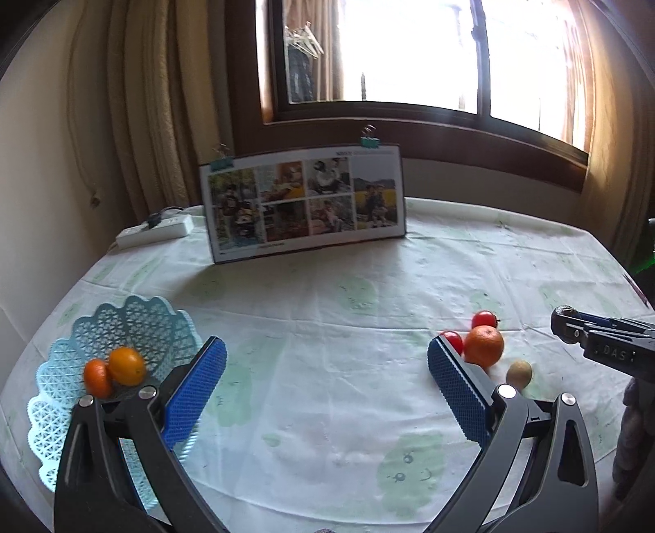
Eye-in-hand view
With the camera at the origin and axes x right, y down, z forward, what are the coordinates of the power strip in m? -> (-0.326, -0.077, 0.410)
